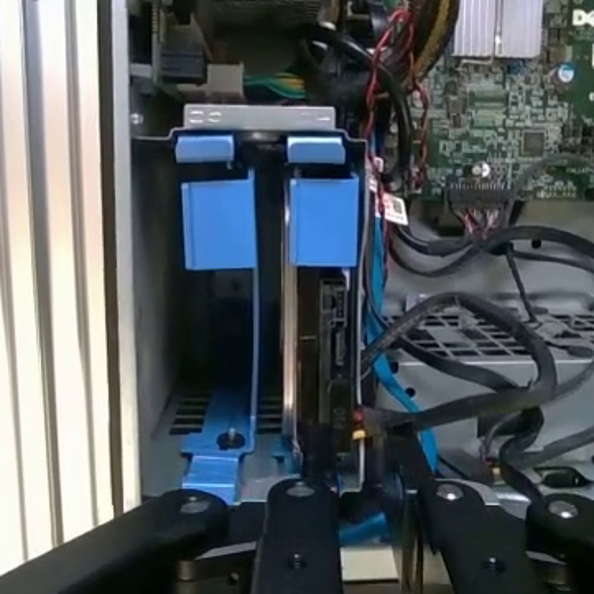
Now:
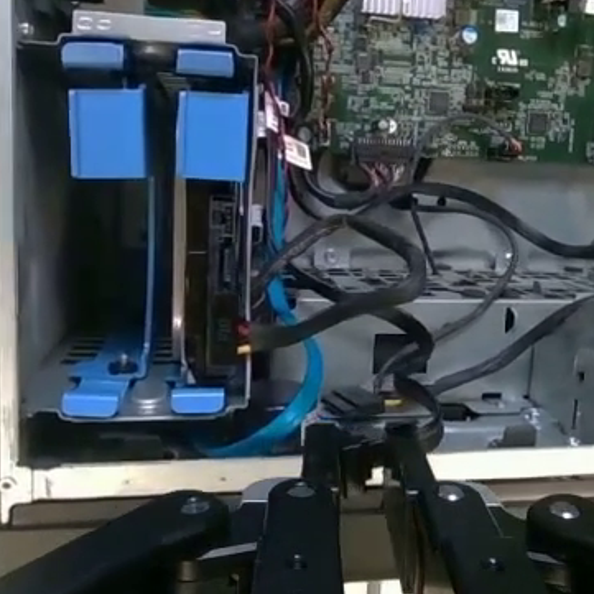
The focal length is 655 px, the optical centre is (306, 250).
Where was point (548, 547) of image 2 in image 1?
on the gripper
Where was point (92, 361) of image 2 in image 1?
[200, 431]
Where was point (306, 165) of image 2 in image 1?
[403, 220]
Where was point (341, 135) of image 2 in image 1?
[433, 181]
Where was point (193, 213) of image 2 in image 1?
[304, 297]
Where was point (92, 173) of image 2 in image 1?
[205, 265]
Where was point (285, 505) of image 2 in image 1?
on the gripper
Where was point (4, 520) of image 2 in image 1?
out of view
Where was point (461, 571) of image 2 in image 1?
on the gripper
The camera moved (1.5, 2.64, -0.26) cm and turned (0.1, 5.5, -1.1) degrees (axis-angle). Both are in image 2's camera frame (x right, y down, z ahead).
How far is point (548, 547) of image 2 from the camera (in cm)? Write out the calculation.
In image 1: it moves with the camera, so can't triangulate
Depth by eye ~ 10.1 cm
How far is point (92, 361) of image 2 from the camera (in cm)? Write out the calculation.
In image 1: (200, 431)
Lens distortion: small
With the camera's turn undone = (200, 431) rotated by (-0.1, -5.5, 1.1) degrees = (131, 433)
Disparity in y = 433 - 361 = 72 px
Pixels from centre = 433 - 250 = 183 px
Depth = (focal length * move down - pixels from centre * move ahead) / disparity = (655 * 2.64 - 183 * (-0.26)) / 72 = (1729.2 - (-47.58)) / 72 = 1776.78 / 72 = 24.7 cm
